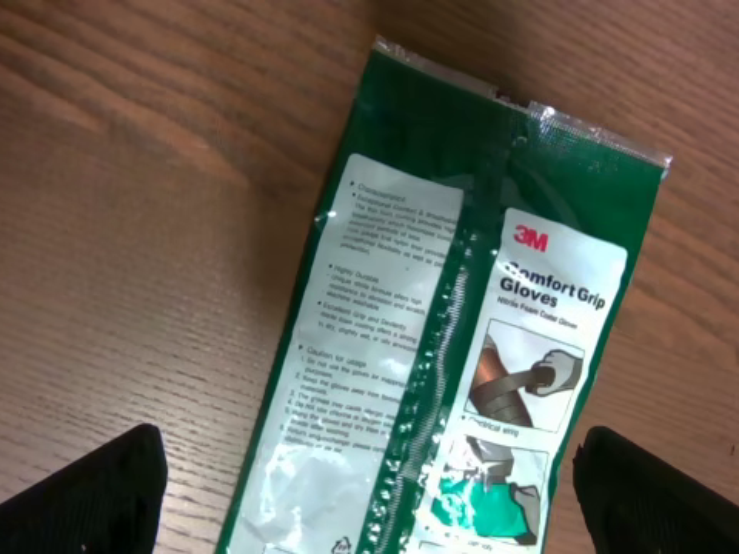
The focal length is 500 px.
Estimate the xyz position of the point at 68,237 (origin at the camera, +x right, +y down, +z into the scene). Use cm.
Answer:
(-11.8, -1.5, 19.4)

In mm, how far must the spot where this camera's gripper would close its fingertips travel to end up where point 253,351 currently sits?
119

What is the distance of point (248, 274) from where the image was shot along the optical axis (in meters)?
0.205

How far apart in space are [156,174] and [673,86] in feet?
0.778

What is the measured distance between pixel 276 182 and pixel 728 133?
0.217 meters

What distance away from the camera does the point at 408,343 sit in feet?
0.663

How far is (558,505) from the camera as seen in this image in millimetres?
227

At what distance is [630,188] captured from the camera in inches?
8.67

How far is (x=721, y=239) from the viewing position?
24.0cm

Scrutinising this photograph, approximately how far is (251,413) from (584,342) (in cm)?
14.5

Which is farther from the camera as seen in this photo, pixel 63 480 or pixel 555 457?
pixel 555 457

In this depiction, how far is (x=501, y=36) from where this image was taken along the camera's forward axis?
22.2 cm

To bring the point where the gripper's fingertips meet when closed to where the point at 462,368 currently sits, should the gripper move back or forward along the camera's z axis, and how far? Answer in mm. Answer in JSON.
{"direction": "forward", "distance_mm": 107}

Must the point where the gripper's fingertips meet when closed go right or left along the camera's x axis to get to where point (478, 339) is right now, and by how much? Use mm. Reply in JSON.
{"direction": "right", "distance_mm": 45}

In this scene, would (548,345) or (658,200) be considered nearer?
(548,345)

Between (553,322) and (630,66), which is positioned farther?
(630,66)

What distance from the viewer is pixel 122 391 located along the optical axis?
0.647 ft

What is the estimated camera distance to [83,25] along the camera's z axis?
194 millimetres

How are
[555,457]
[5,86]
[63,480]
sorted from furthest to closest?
[555,457] → [5,86] → [63,480]

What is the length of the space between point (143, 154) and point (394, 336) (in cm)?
12.4

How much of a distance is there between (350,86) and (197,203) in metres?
0.080

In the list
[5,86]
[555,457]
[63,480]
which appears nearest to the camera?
[63,480]

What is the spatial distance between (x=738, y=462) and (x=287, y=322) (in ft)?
0.749

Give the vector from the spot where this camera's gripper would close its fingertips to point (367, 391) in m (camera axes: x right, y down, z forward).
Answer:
(0.000, 0.012, 0.105)

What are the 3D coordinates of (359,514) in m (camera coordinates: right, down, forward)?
(-0.004, 0.096, 0.200)

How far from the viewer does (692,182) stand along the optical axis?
0.778ft

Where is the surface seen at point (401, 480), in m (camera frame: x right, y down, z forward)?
(0.013, 0.083, 0.202)
